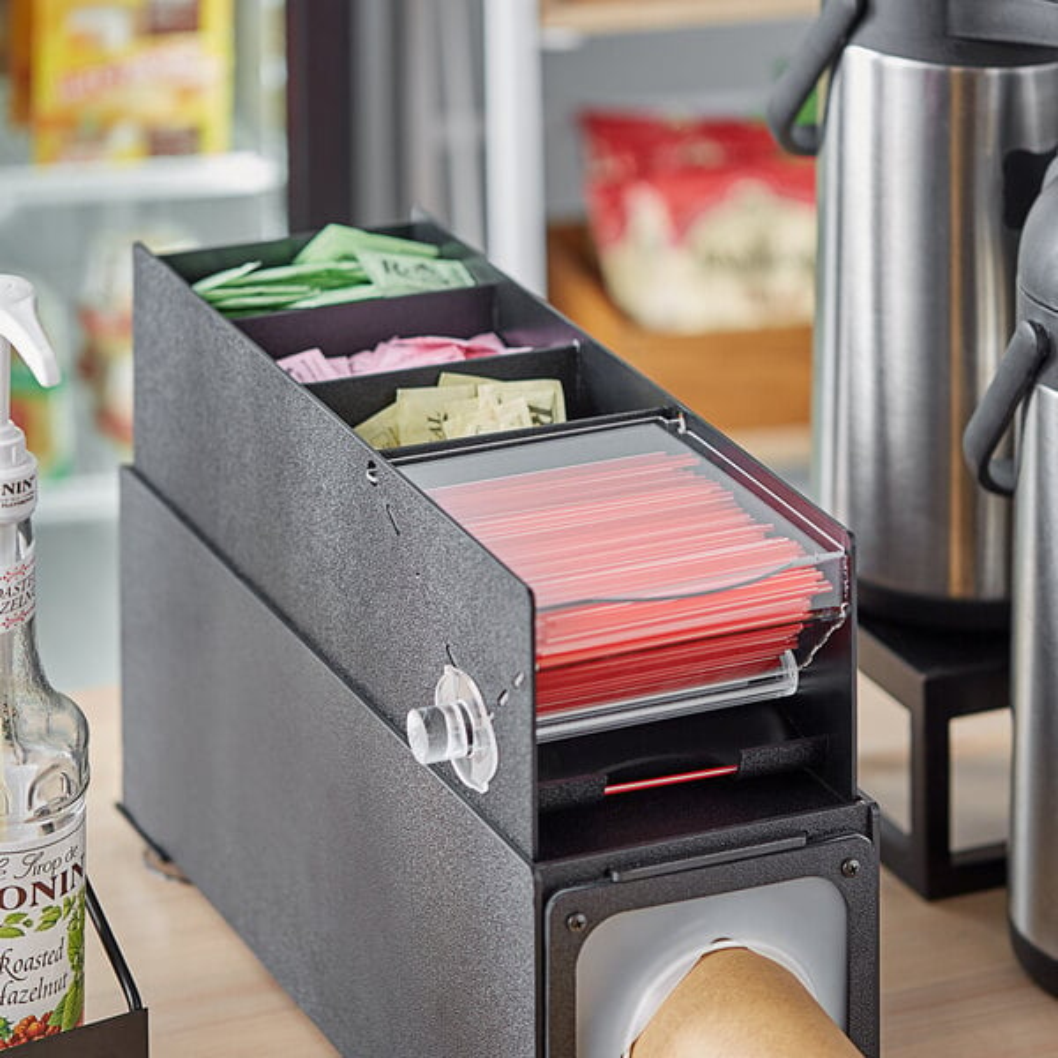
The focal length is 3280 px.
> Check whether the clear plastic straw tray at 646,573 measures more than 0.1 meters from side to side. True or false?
True
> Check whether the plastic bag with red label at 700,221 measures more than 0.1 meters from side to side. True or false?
True
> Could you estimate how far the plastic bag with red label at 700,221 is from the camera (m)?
Around 3.82 meters
